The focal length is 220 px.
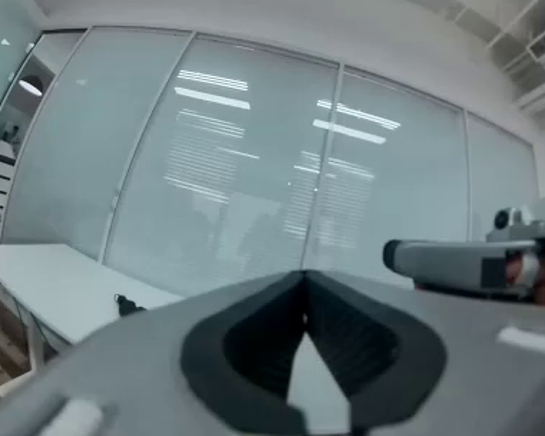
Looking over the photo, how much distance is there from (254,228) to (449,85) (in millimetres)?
2084

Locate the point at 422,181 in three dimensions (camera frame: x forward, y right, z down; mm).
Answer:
(1316, 1061, -220)

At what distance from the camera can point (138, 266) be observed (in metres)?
1.217

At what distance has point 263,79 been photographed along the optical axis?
130.1 cm

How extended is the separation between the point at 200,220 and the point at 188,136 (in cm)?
52.8

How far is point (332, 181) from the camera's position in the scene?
50.71 inches

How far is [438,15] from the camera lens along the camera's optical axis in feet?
4.319

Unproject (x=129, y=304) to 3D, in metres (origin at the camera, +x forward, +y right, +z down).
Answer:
(0.913, -0.645, 0.417)

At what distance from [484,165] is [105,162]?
2.938m

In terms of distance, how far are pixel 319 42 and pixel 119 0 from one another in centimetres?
210.8

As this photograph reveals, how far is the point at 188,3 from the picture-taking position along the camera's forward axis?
50.43 inches

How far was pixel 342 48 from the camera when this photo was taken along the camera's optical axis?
1.308 metres

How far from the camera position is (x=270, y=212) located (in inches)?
49.84

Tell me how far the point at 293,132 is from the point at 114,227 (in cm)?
127.1

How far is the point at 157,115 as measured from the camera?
1.258 meters

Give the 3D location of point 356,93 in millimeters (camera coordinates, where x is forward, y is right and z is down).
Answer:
(1318, 608, -884)

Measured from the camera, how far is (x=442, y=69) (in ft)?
4.383

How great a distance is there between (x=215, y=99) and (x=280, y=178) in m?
0.695
